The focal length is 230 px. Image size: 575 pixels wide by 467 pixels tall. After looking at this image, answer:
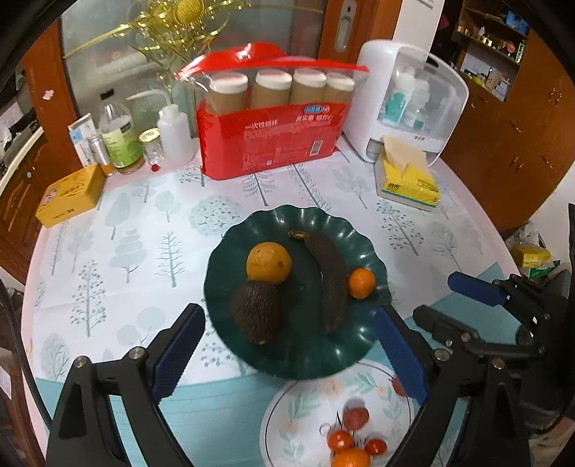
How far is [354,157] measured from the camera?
495mm

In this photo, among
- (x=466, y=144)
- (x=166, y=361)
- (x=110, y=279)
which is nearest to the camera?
(x=166, y=361)

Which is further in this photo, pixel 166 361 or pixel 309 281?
pixel 309 281

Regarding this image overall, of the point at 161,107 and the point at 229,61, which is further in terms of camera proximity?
the point at 161,107

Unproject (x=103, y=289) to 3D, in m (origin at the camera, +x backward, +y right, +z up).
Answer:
(-0.252, -0.280, -0.080)

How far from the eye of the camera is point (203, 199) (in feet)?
1.22

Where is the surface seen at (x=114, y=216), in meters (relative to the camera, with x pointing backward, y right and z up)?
(-0.330, -0.322, 0.036)

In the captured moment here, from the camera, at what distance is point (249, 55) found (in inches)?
9.94

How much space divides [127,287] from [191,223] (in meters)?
0.14

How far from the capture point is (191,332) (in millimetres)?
94

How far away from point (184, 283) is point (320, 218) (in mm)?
219

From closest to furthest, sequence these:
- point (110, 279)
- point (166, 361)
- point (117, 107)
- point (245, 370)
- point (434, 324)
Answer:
point (166, 361)
point (434, 324)
point (245, 370)
point (110, 279)
point (117, 107)

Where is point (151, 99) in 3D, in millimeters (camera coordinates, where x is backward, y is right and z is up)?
(-318, -258, 262)

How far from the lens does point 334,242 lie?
0.33 meters

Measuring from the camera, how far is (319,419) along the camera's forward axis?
0.20 m

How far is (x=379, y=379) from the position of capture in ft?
0.75

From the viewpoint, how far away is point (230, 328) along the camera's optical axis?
0.772ft

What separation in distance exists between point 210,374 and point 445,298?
37.4 centimetres

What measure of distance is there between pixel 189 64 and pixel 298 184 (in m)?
0.28

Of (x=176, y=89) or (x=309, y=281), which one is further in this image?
(x=176, y=89)

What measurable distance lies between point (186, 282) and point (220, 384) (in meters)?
0.14

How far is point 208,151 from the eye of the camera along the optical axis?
34.1cm

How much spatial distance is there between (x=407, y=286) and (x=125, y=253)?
451 millimetres
